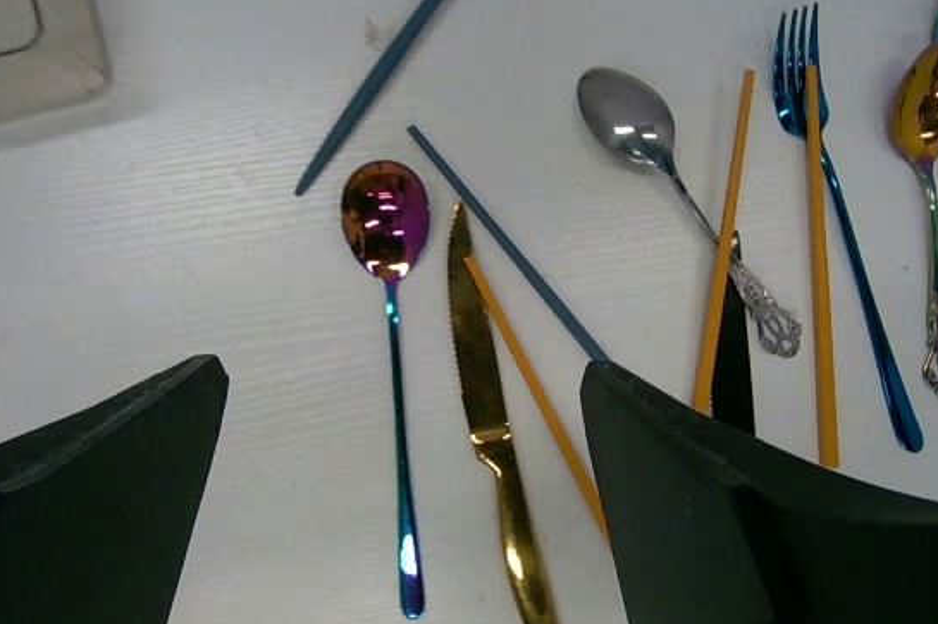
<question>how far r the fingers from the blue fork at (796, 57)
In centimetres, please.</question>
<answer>27.3 centimeters</answer>
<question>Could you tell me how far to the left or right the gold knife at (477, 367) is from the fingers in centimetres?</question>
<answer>right by 2.8 centimeters</answer>
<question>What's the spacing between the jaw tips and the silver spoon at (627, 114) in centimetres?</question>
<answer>20.3 centimeters</answer>
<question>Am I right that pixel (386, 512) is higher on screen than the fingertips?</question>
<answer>no</answer>
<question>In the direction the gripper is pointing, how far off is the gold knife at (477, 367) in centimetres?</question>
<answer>8.9 centimeters</answer>
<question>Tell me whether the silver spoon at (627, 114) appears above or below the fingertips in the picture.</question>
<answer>above</answer>
